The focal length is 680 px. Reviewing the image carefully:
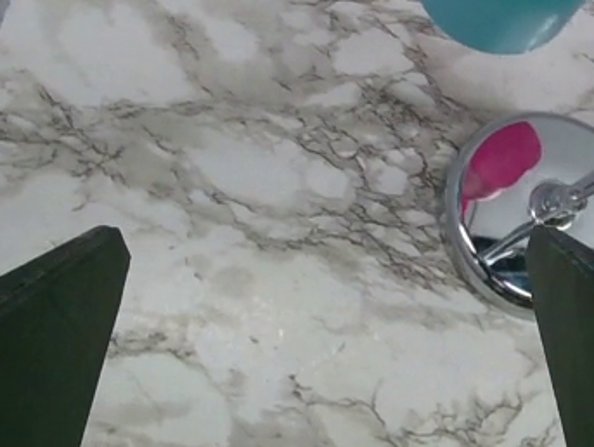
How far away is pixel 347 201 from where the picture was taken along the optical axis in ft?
1.53

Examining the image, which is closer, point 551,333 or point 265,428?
point 551,333

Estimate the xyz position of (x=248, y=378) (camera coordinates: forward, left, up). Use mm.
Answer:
(437, 29, -95)

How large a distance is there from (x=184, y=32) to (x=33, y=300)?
0.41 metres

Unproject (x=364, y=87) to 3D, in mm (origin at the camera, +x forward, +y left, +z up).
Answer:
(486, -49, 99)

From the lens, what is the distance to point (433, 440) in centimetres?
43.1

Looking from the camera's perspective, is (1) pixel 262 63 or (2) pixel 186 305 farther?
(1) pixel 262 63

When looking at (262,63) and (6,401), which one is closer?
(6,401)

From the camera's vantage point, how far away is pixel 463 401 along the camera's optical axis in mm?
436

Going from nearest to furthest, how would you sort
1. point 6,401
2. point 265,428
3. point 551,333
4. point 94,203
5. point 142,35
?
1. point 6,401
2. point 551,333
3. point 265,428
4. point 94,203
5. point 142,35

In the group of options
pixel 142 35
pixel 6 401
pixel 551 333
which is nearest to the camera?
pixel 6 401

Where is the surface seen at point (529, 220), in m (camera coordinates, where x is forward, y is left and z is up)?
(0.441, -0.154, 0.002)

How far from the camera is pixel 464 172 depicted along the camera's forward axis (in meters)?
0.45

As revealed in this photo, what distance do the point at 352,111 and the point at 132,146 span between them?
0.15 m

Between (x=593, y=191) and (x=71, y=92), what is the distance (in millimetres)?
357

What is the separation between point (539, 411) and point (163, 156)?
0.981 ft

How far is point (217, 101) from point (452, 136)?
0.17m

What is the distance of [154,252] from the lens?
1.492 feet

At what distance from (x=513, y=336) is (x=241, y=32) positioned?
0.944ft

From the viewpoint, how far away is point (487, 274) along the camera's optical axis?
43.6 centimetres

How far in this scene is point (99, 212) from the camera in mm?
461

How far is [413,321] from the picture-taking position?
0.45 metres

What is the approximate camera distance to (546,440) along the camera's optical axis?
1.416 feet
